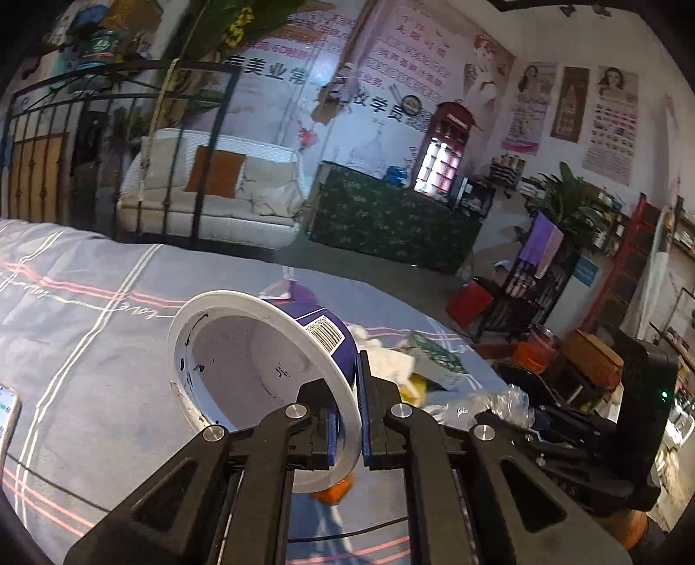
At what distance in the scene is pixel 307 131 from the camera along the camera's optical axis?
227.2 cm

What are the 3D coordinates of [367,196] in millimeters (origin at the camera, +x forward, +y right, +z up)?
(2362, 166, 885)

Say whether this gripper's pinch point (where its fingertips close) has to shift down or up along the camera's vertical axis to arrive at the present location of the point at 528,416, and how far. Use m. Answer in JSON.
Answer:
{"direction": "down", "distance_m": 0.062}

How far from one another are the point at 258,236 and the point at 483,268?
2.511m

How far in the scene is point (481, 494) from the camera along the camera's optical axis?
4.8cm

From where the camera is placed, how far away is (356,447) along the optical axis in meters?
0.082

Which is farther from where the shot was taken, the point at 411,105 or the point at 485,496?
the point at 411,105

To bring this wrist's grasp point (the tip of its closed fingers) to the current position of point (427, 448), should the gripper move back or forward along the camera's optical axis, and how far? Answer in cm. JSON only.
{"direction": "back", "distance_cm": 7.0}

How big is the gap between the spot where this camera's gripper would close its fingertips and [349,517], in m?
0.170

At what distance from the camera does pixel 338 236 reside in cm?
247.1

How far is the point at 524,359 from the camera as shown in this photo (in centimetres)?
150.3

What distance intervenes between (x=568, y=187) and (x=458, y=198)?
1370 millimetres

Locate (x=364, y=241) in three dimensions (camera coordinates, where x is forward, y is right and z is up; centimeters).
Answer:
(255.6, 14.0, 48.4)

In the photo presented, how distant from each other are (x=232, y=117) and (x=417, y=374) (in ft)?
8.865

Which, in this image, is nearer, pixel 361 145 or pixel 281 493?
pixel 281 493

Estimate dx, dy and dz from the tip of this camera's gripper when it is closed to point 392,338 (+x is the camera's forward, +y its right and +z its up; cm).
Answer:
(35.3, 7.9, -5.1)

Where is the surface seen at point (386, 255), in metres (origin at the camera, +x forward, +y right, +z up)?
(2.691, 0.373, 0.368)

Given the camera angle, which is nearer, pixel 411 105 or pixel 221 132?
pixel 221 132

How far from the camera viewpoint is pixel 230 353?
128 mm

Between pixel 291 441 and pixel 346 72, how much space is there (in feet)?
8.489

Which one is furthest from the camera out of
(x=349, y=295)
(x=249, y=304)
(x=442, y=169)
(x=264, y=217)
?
(x=442, y=169)

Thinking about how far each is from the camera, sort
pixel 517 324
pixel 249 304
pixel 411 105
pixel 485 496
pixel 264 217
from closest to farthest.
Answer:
pixel 485 496, pixel 249 304, pixel 264 217, pixel 517 324, pixel 411 105

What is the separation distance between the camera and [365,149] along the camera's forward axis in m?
2.530

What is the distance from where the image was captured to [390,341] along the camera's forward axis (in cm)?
47.2

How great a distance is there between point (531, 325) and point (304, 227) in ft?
7.811

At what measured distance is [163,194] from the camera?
1.275 metres

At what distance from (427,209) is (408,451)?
2.798 m
